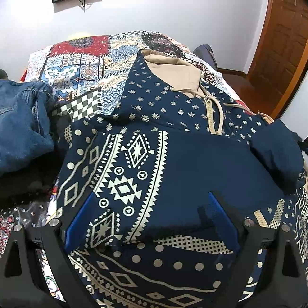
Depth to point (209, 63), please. 117.0 cm
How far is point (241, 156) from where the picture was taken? 20.9 cm
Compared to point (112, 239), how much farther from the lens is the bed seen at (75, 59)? 24.6 cm
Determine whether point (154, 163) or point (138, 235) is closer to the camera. Point (138, 235)
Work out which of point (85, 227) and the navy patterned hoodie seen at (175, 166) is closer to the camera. Point (85, 227)
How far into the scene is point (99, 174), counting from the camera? 16.8 cm
